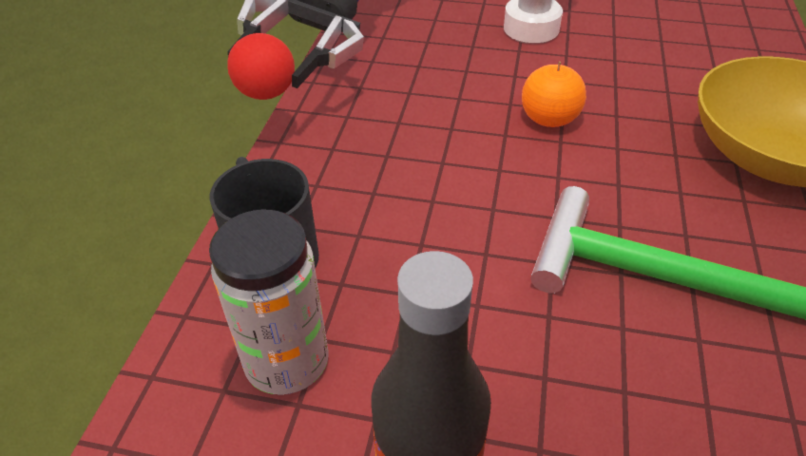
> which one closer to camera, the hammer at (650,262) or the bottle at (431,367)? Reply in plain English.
The bottle, by the look of it.
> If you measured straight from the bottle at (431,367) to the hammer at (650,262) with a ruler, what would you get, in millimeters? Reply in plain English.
The distance is about 329 mm.
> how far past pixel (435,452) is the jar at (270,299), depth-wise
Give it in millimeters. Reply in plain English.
Roughly 96 mm.
